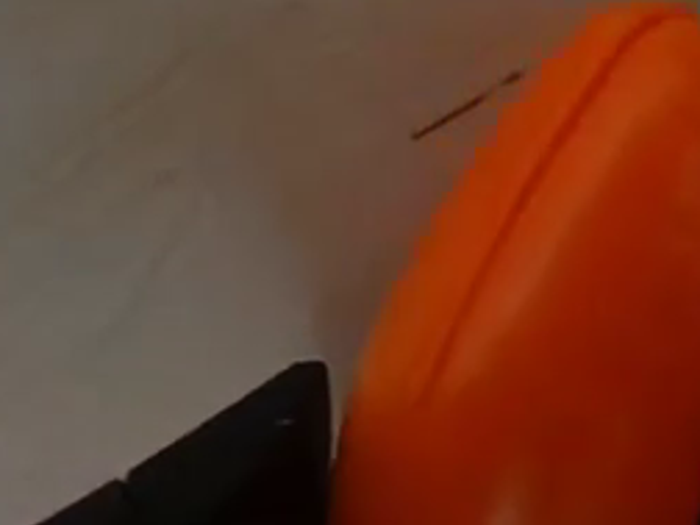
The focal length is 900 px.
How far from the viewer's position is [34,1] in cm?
9.7

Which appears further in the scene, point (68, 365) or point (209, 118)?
point (68, 365)

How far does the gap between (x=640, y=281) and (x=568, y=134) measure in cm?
1.5

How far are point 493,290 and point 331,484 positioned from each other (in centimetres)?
3.1

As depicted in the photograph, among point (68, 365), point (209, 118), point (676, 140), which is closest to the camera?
point (676, 140)

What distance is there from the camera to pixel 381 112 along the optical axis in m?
0.098

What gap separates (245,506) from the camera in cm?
7.7

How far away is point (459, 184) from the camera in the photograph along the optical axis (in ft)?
0.293

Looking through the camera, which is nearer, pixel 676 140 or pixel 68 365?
pixel 676 140

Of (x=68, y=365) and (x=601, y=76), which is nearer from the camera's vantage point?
(x=601, y=76)

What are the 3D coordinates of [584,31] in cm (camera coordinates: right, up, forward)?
(2.4, 2.3, 8.8)

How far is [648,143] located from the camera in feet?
0.256

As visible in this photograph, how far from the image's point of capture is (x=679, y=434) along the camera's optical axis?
84mm

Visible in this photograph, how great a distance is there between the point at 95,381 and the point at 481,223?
64mm

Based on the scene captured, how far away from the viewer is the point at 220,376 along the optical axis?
121 millimetres

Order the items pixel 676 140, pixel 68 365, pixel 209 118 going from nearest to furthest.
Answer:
pixel 676 140 → pixel 209 118 → pixel 68 365

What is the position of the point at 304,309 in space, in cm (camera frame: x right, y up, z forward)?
(-0.5, -0.6, 11.4)

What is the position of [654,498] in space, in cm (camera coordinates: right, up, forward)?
(3.0, -2.3, 8.5)

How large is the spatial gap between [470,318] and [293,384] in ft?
0.089

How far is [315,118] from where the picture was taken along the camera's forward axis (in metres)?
0.100

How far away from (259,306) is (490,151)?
0.040m

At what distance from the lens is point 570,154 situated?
8.0 cm

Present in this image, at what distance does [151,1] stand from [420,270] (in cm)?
3.9
